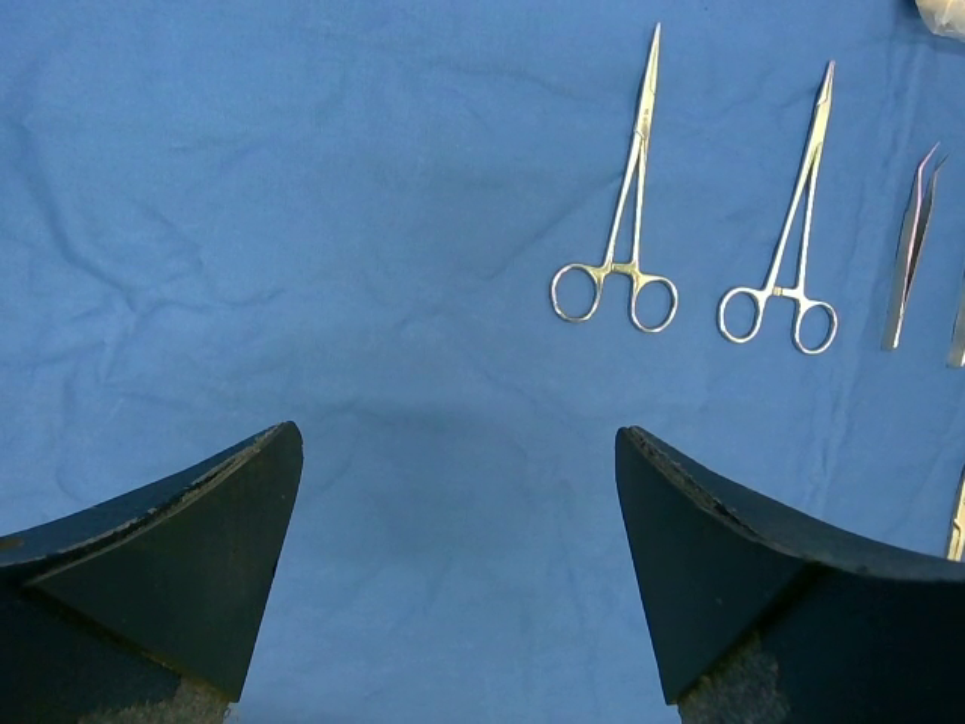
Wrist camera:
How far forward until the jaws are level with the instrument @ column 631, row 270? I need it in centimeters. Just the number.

16.1

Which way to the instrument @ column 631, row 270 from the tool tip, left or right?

right

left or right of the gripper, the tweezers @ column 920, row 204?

right

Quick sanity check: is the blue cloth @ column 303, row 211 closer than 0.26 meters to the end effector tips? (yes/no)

yes

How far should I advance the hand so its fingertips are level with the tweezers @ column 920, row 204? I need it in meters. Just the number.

0.214

